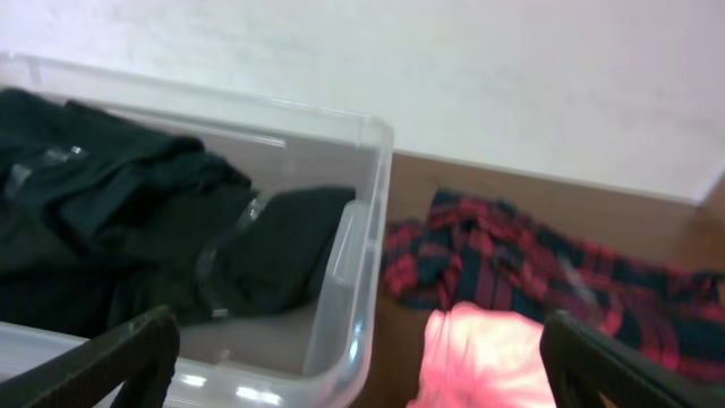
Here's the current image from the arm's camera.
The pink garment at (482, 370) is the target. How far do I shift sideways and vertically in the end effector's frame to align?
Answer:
right by 8.1 centimeters, down by 13.1 centimeters
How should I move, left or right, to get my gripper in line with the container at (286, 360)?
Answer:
left
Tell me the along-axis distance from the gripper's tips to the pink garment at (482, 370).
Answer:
10.3 centimeters
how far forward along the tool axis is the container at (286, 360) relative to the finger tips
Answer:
12.1 centimeters
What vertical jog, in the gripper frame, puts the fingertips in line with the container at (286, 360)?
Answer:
down by 14.2 centimeters
